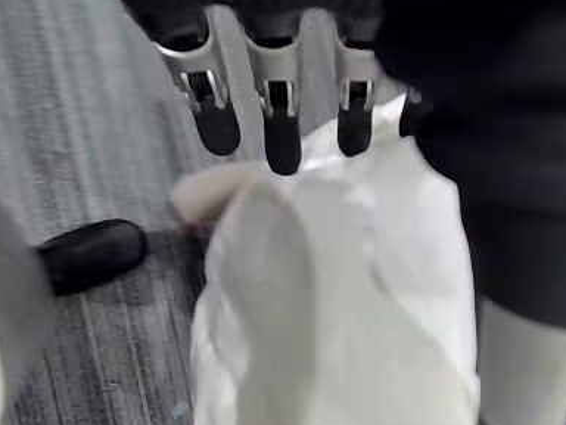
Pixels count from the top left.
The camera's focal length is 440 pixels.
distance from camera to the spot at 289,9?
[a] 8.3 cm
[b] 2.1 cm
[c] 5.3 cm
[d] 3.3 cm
a
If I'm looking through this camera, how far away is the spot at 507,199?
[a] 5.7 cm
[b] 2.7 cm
a
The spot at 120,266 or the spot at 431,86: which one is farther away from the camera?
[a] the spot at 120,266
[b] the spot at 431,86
a
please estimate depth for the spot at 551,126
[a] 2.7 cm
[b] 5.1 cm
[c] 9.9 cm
b
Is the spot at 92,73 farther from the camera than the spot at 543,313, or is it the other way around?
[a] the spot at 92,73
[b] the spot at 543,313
a
